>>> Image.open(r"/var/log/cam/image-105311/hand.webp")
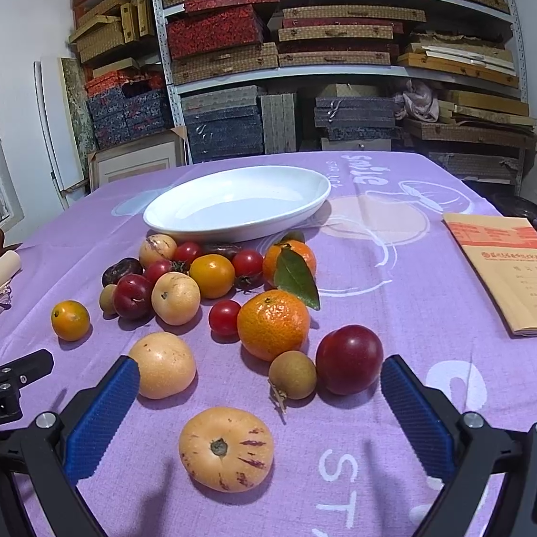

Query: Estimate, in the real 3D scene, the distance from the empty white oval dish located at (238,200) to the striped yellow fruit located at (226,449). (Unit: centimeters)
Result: 38.1 centimeters
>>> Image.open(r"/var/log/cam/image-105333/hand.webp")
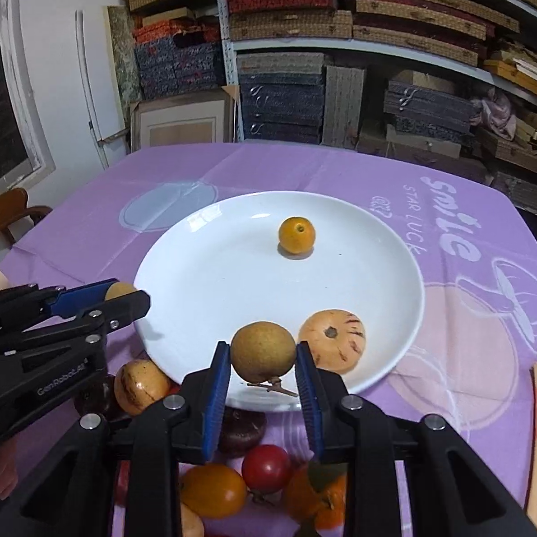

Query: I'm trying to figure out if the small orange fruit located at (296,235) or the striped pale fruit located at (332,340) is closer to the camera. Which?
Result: the striped pale fruit
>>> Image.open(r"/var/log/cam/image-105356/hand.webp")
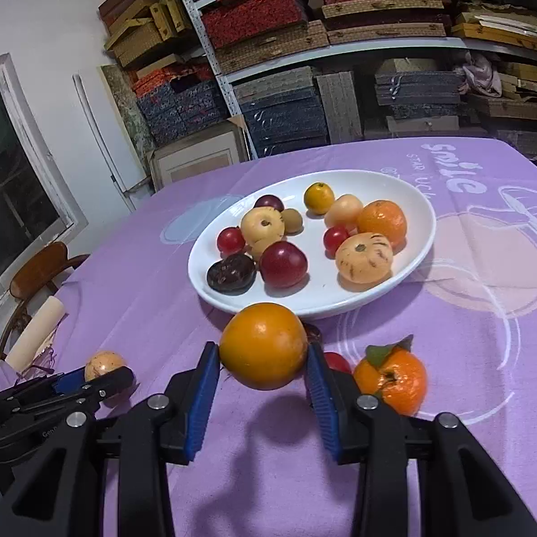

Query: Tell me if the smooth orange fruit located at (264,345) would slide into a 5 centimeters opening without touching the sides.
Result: yes
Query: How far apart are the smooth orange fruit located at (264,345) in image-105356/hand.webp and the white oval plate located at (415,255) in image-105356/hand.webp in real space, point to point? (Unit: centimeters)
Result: 15.8 centimeters
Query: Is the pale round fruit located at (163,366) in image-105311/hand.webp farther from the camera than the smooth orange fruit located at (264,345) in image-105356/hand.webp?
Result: yes
